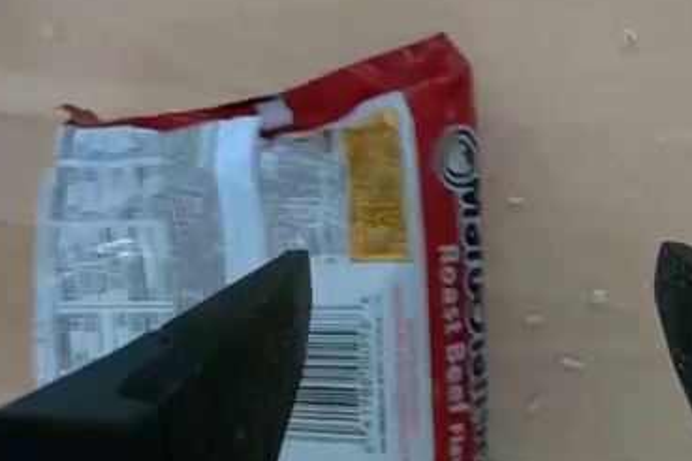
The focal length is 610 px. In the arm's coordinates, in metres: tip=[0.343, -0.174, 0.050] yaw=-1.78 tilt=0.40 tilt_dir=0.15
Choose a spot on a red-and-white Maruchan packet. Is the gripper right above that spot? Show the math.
Red-and-white Maruchan packet: at (326, 168)
Going straight down, the gripper lands at: (500, 248)
Offset right in the picture ≈ -0.037 m
Offset up in the picture ≈ 0.021 m
Picture right, in the arm's axes = (cos(yaw), sin(yaw)) = (cos(-1.78), sin(-1.78)) = (-0.208, -0.978)
Picture up, in the arm's axes = (-sin(yaw), cos(yaw)) = (0.978, -0.208)
Move = offset right · picture right + offset up · picture up = -0.037 · (-0.208, -0.978) + 0.021 · (0.978, -0.208) = (0.028, 0.032) m
Target = tip + move = (0.343, -0.174) + (0.028, 0.032) = (0.371, -0.142) m
Distance to move = √(0.028² + 0.032²) = 0.043 m
Lined up (within 0.02 m)? 0.043 ≥ 0.02, so no
